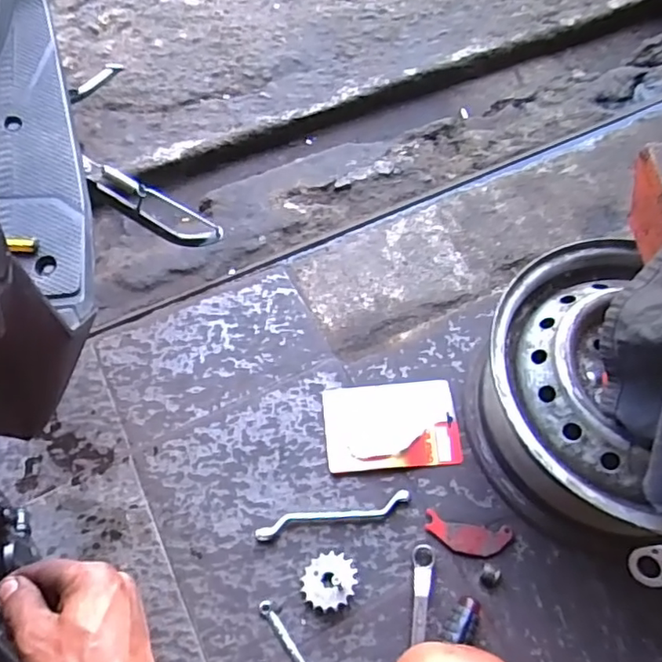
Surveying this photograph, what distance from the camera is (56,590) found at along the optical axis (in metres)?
0.39

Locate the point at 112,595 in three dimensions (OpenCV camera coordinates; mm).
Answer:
(-145, 175, 383)

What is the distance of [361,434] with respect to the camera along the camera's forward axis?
29.48 inches

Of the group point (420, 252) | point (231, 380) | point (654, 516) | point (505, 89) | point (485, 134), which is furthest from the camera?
point (505, 89)

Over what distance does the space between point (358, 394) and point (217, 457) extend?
202mm

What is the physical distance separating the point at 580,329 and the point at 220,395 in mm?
460

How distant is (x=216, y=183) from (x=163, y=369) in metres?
0.41

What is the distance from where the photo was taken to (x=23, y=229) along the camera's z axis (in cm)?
58.2

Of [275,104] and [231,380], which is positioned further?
[275,104]

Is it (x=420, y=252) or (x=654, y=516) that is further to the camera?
(x=420, y=252)

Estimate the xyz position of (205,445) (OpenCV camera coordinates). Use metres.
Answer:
(-0.162, 0.147, 0.745)

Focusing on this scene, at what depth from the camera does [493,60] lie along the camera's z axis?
1200 millimetres

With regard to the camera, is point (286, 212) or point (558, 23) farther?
point (558, 23)

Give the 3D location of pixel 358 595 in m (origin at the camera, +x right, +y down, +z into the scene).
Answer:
(0.031, 0.304, 0.664)

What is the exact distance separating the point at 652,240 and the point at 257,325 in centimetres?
50.8

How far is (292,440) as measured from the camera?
75.1 cm

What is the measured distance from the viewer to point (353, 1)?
1299mm

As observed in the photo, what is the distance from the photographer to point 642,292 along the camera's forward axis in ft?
1.85

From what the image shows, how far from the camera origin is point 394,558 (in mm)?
680

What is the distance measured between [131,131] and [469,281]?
674 mm

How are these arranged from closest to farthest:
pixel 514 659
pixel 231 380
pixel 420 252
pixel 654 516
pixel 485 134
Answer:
1. pixel 654 516
2. pixel 514 659
3. pixel 231 380
4. pixel 420 252
5. pixel 485 134

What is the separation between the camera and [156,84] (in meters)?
1.14

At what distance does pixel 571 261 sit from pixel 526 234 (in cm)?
22.4
